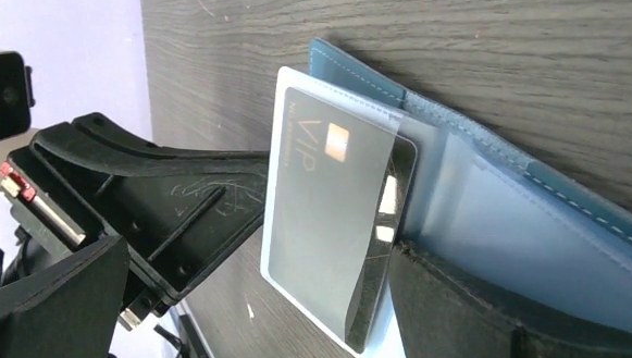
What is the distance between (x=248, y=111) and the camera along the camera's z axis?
0.268 metres

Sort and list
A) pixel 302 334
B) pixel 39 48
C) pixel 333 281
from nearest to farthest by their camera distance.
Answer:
pixel 333 281
pixel 302 334
pixel 39 48

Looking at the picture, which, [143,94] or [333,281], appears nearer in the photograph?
[333,281]

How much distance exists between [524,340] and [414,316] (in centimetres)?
5.2

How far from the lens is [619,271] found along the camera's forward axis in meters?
0.093

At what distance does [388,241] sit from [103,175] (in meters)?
0.138

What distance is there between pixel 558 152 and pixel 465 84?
0.031 meters

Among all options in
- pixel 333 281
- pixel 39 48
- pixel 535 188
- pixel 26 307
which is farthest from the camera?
pixel 39 48

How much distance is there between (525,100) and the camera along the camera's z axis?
0.113 metres

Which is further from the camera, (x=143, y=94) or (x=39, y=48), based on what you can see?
(x=143, y=94)

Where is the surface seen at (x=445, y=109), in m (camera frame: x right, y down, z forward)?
(0.034, -0.018, 0.130)

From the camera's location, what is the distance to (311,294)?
0.554ft

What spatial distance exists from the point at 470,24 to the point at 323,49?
61 millimetres

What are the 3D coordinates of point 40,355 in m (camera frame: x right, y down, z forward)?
(-0.054, 0.035, 0.086)

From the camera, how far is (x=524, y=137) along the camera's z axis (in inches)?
4.49

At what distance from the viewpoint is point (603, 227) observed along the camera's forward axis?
0.096 meters

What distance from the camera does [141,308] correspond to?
0.657ft

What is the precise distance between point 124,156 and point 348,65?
0.371 ft

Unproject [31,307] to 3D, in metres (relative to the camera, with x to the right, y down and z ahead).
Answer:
(-0.054, 0.024, 0.083)

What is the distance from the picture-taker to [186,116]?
15.69 inches

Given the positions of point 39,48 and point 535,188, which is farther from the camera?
point 39,48

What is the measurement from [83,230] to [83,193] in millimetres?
18

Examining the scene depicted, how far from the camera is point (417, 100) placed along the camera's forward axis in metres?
0.137
